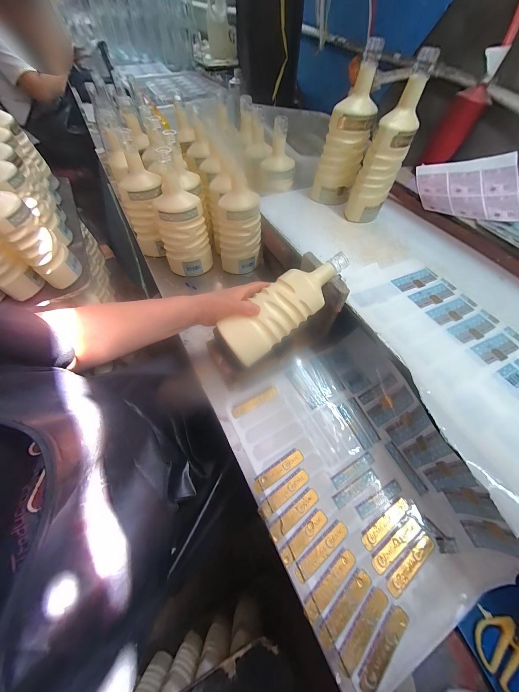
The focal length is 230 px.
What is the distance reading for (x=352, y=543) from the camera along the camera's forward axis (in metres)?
0.328

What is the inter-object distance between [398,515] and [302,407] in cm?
20.9

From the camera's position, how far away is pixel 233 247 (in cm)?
54.3

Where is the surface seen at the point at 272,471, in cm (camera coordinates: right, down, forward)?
(2.2, 20.7, 37.1)

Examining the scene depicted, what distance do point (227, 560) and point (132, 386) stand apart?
0.731 metres

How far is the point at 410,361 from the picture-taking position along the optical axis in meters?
0.340

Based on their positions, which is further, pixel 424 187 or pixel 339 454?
pixel 424 187

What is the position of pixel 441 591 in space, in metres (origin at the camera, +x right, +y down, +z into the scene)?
(0.242, 0.326, 0.300)

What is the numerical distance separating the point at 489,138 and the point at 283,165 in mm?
528

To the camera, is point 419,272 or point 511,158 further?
point 511,158

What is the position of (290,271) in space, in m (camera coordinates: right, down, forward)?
(0.055, -0.132, 0.399)

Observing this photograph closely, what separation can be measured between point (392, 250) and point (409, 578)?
0.572 meters

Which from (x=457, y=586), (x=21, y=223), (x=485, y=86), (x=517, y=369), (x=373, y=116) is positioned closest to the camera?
(x=457, y=586)

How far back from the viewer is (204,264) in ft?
1.911

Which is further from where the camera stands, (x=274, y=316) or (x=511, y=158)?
(x=511, y=158)

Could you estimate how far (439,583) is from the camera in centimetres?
30.5

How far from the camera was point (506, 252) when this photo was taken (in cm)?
48.6

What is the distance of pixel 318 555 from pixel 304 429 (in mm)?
169

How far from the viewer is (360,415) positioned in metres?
0.422

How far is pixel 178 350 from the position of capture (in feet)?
1.810

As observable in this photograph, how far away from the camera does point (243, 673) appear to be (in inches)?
17.88

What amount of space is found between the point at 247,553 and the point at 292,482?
612 millimetres

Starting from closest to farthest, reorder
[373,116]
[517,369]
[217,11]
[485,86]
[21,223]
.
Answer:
[517,369], [21,223], [373,116], [485,86], [217,11]
